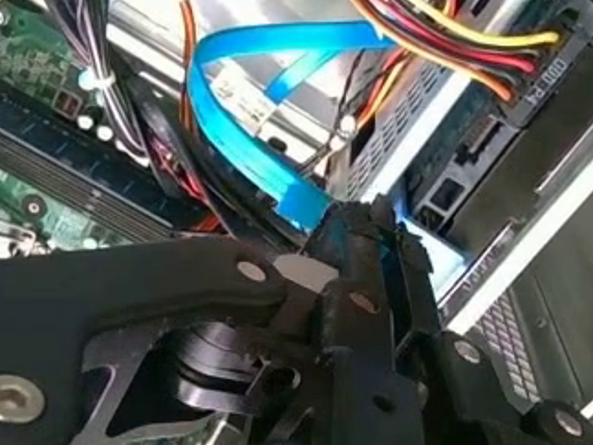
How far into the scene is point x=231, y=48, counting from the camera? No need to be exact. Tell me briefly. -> The distance from the camera to point x=231, y=48 is 20 cm.
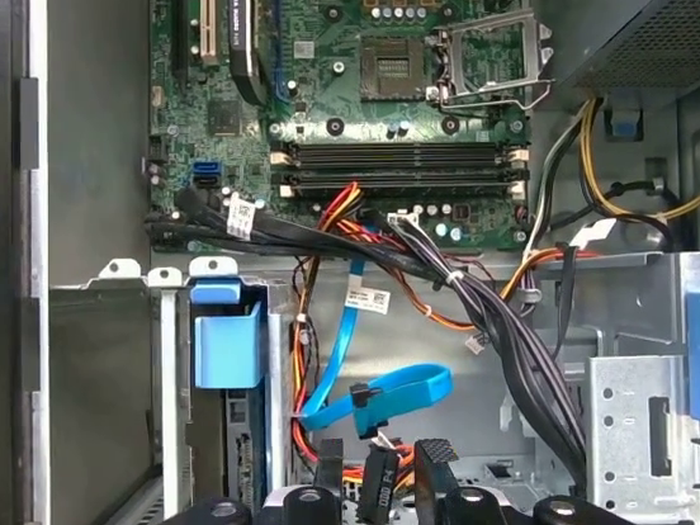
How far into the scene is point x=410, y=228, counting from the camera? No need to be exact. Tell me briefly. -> The distance from the camera to point x=410, y=228 is 28 cm.
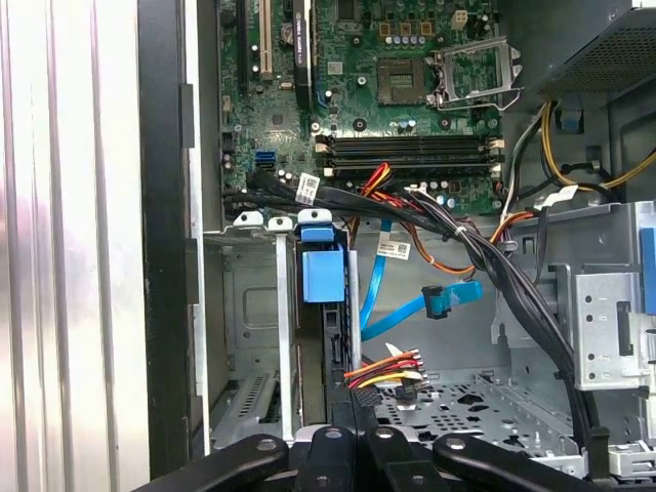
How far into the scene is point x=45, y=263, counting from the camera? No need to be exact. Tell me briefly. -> The distance from the camera to point x=45, y=263 is 36 cm.
